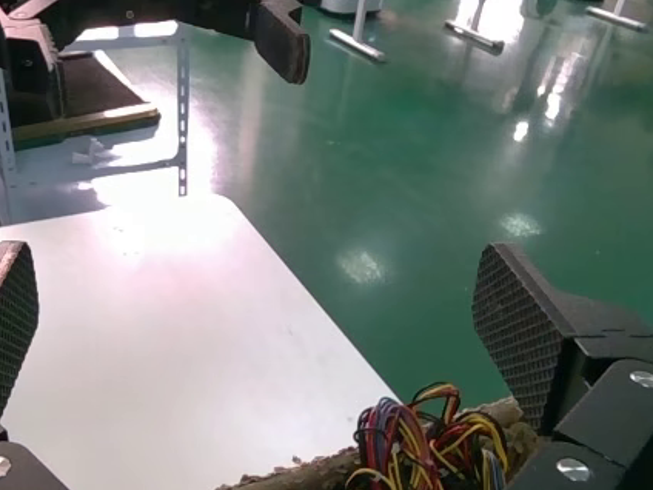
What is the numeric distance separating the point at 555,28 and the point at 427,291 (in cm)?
303.4

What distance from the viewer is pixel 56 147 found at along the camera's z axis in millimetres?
1701

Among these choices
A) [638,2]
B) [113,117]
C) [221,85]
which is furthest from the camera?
[638,2]

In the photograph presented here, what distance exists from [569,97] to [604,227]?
1.216 metres

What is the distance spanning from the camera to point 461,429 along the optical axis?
1.370 ft

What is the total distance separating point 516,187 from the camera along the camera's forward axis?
2.652 meters

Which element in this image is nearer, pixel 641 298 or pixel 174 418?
pixel 174 418

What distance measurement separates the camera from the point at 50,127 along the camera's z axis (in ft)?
5.614

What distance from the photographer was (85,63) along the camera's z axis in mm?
2119

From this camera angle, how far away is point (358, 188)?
252.9 centimetres

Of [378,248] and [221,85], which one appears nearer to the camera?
[378,248]

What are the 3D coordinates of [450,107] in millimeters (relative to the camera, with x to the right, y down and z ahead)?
(557, -641, 3225)

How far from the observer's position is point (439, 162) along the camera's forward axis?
2.760 meters

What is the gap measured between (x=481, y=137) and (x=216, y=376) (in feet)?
7.852

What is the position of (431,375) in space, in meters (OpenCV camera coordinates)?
(0.259, 0.331, 1.800)

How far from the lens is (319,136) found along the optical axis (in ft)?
9.353

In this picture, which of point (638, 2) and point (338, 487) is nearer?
point (338, 487)

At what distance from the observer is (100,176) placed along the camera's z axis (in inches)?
65.46

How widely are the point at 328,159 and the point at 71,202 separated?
4.090ft

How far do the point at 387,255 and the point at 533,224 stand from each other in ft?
1.908

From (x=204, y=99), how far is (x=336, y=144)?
693 millimetres

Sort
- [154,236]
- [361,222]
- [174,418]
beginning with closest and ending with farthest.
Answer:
[174,418], [154,236], [361,222]

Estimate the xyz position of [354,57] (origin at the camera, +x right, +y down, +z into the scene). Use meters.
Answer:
(0.142, -1.013, 3.672)
